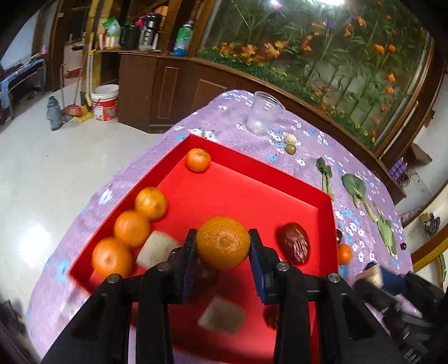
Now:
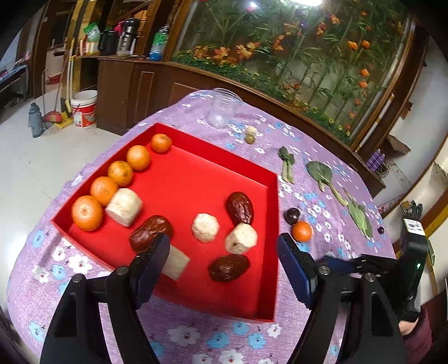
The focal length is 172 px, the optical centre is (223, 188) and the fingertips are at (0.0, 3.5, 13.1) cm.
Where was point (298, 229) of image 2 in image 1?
[341, 252]
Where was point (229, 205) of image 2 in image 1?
[283, 240]
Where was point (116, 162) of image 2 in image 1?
[145, 190]
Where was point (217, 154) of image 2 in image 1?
[264, 171]
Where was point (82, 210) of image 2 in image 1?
[106, 258]
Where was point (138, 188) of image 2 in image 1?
[173, 221]
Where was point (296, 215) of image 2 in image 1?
[339, 237]
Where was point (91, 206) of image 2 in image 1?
[117, 253]
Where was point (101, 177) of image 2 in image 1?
[127, 211]
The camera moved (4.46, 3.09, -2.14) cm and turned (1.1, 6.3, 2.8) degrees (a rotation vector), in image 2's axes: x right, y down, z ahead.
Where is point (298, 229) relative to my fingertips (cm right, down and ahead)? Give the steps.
Match in image 1: (341, 252)
Lens distortion: too large to triangulate
Depth ~ 24.1 cm
Right of the camera ~ 11.6 cm
Down from the camera ~ 6.2 cm
From the fingertips = (right, down, depth) - fingertips = (11.6, 6.2, 24.1) - (0.0, 3.5, 13.1) = (11.6, 2.7, 11.0) cm
Is that point where the fingertips would close? no
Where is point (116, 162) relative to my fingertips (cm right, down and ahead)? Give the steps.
Match in image 1: (145, 190)
Lens distortion: too large to triangulate
Depth ~ 18.2 cm
Right of the camera ~ -13.3 cm
Down from the camera ~ -3.2 cm
From the fingertips = (right, down, depth) - fingertips = (-13.3, -3.2, 18.2) - (0.0, 3.5, 13.1) = (-13.3, -6.7, 5.1) cm
Is that point where the fingertips would close? no
